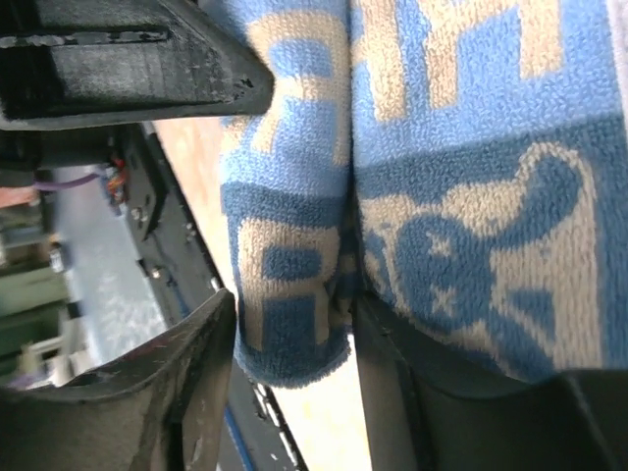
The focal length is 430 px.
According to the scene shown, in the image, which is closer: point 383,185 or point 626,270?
point 626,270

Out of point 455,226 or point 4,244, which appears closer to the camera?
point 455,226

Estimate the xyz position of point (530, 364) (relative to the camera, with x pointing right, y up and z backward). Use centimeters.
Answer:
(5.0, -3.0, -9.8)

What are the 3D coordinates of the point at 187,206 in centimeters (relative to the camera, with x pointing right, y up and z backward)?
(-8.8, 2.0, -29.4)

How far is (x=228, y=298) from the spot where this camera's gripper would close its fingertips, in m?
0.03

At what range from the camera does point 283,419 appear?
24.8 centimetres

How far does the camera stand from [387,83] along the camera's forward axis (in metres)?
0.11

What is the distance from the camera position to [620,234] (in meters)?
0.08

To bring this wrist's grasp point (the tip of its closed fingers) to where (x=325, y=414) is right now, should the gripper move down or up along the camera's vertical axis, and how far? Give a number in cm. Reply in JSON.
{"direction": "down", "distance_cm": 6.8}

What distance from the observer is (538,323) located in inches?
3.76

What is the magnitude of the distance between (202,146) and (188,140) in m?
0.02

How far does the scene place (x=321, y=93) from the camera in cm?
12.0

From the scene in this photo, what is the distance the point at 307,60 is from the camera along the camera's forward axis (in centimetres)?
11.8

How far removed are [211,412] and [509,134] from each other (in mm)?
97

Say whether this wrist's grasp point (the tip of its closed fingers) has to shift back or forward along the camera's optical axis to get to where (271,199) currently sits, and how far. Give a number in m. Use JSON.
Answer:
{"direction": "back", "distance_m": 0.024}

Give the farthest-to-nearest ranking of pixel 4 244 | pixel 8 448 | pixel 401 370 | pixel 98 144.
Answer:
pixel 4 244 → pixel 98 144 → pixel 401 370 → pixel 8 448

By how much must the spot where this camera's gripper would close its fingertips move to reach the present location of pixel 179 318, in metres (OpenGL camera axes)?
(-0.099, -0.043, -0.178)

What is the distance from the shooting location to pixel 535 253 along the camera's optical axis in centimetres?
9.4

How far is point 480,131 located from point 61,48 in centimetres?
11.8

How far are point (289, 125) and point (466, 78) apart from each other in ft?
0.16

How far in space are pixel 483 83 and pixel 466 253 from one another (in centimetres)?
4.0

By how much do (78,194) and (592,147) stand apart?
0.59m

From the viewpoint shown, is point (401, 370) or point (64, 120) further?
point (64, 120)

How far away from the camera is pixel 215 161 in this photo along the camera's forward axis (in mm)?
246

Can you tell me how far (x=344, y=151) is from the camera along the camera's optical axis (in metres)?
0.13

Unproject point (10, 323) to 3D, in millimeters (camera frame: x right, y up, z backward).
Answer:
(-2635, -762, -3601)

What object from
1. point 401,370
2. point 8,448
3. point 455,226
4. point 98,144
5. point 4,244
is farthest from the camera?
point 4,244
